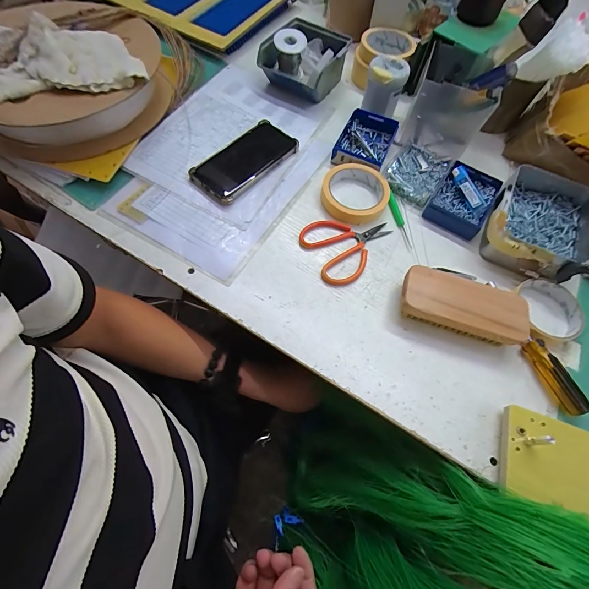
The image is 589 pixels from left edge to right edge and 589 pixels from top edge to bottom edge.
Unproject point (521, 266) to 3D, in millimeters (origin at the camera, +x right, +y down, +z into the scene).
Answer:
(300, -37, 424)

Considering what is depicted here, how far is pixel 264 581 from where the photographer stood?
1.095 feet

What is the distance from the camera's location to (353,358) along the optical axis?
0.370m

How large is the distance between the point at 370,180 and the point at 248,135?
0.692 ft

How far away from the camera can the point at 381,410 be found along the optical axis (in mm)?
344

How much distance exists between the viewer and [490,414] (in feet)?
1.150

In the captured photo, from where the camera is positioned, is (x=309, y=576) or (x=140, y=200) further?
(x=140, y=200)

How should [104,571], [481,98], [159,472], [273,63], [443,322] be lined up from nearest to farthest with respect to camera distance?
[104,571] → [159,472] → [443,322] → [481,98] → [273,63]

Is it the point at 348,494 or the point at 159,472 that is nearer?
the point at 159,472

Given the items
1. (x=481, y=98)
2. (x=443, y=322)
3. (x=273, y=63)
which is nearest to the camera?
(x=443, y=322)

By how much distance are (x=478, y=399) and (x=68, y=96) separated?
0.652 metres

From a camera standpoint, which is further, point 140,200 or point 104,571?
point 140,200

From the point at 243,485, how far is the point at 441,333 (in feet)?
2.649

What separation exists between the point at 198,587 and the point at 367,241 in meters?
0.448

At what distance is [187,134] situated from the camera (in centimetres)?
51.4

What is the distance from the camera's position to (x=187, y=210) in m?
0.457

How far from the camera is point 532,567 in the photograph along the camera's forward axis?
0.258m

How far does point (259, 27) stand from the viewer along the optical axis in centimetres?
68.2

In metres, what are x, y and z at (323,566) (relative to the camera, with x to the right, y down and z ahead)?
(0.038, 0.360, 0.425)

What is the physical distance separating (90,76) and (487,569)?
72.2cm

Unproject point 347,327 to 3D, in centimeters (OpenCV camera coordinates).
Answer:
(6.4, 4.0, 38.7)

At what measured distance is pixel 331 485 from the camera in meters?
0.420

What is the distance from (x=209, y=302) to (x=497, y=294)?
34.3 cm
